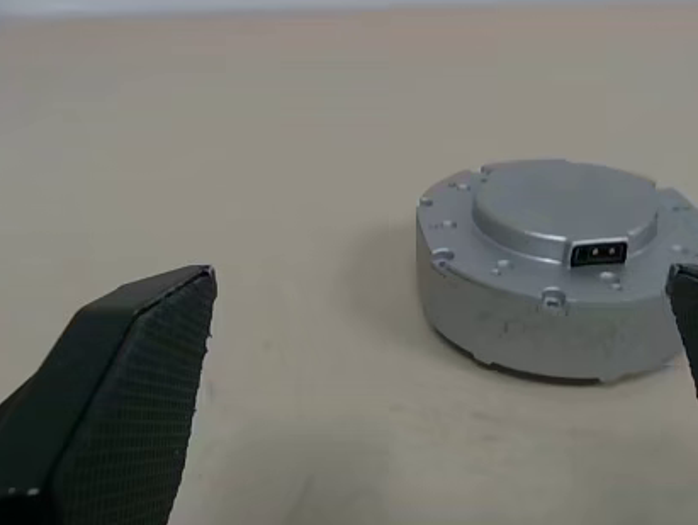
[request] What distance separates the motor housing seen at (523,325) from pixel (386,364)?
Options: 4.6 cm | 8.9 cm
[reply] 4.6 cm
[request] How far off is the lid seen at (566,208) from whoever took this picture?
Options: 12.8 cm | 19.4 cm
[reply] 19.4 cm
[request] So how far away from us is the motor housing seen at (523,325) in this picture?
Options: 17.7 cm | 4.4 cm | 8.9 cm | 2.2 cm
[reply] 17.7 cm
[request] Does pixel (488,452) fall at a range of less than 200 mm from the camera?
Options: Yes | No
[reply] Yes
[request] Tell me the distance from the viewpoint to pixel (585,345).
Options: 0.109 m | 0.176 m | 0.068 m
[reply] 0.176 m
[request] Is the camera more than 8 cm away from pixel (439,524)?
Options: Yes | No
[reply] Yes
